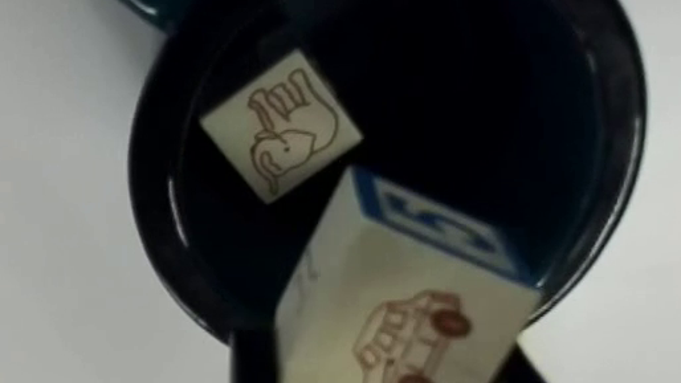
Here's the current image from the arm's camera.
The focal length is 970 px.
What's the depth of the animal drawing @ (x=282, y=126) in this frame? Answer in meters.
0.239 m.
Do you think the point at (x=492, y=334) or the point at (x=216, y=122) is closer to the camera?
The point at (x=492, y=334).
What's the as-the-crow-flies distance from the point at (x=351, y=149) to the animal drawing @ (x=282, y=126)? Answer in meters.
0.029 m.
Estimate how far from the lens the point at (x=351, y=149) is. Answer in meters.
0.262 m.
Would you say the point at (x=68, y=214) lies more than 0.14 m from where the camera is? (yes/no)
Yes.
